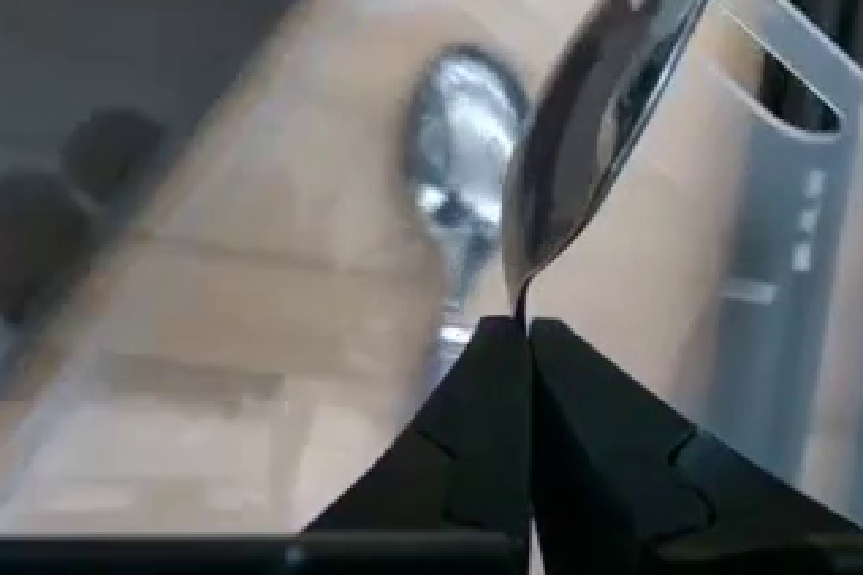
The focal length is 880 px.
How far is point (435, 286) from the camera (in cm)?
22.1
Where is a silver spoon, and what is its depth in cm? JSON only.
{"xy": [606, 85], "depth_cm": 10.5}
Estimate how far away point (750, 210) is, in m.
0.243
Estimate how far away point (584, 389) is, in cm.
8.5
